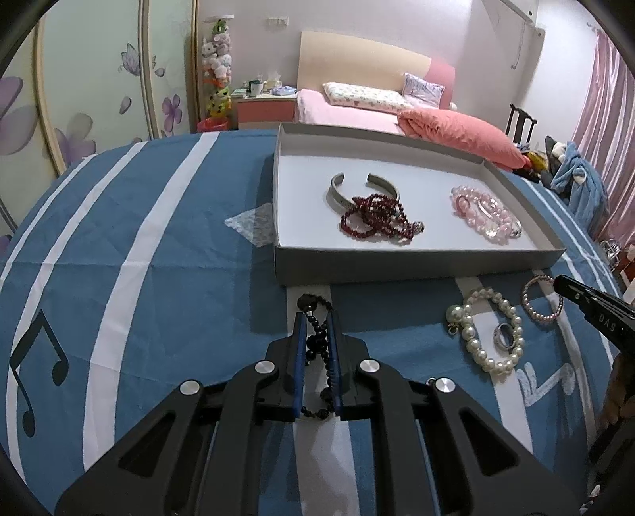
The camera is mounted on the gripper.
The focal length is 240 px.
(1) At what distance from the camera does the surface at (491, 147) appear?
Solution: 985 millimeters
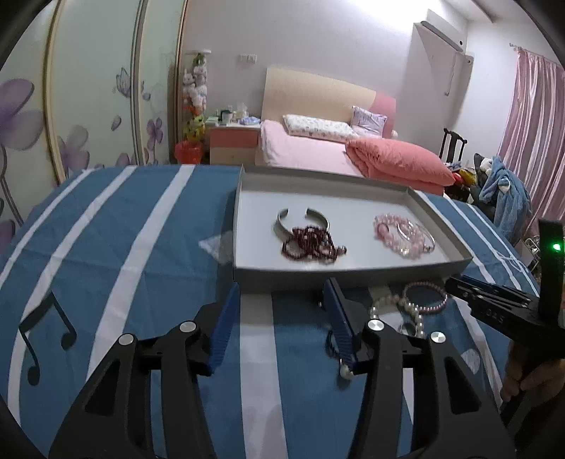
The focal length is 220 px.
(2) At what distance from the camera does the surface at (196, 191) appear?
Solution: 314 millimeters
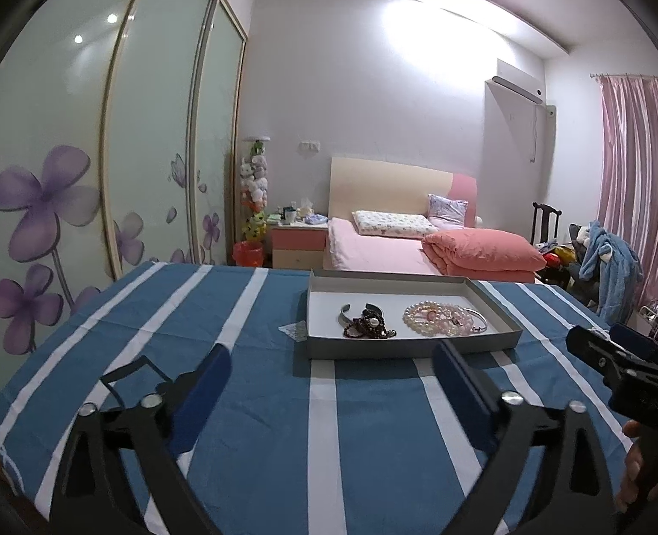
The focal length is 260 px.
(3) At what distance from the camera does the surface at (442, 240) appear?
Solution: 1493 millimeters
